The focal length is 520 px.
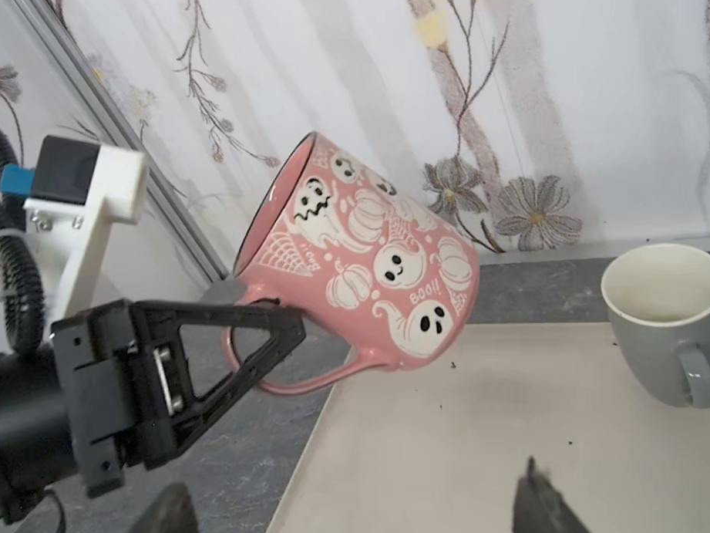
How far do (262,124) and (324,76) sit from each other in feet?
0.437

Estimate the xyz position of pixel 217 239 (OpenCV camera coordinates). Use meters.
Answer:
(-0.246, -0.050, 0.938)

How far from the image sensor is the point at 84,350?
0.692 feet

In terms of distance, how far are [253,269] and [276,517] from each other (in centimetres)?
33.3

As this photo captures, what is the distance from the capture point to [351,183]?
0.259m

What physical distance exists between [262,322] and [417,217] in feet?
0.309

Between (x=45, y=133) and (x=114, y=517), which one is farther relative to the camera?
(x=45, y=133)

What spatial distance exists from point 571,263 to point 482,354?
0.148 metres

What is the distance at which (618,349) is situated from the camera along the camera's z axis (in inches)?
19.06

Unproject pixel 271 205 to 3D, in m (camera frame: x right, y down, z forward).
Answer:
(-0.041, -0.029, 0.257)

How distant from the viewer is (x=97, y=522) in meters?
0.629

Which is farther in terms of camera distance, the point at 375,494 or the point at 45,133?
the point at 45,133

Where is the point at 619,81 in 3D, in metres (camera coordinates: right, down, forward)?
(0.262, -0.174, 0.507)

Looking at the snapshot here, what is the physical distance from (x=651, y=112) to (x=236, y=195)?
0.594 m

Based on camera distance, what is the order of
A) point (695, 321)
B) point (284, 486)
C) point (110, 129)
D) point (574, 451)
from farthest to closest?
point (110, 129) → point (284, 486) → point (574, 451) → point (695, 321)

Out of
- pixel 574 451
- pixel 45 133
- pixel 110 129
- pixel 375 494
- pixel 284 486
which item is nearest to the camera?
pixel 574 451

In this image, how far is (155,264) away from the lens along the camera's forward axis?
90.5cm

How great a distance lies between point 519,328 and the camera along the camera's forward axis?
0.548 m

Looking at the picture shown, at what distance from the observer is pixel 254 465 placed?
0.587 meters

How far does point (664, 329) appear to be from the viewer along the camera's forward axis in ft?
1.189

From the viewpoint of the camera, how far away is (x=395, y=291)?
0.265 m

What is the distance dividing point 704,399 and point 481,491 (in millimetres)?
183

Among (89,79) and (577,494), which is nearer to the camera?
(577,494)
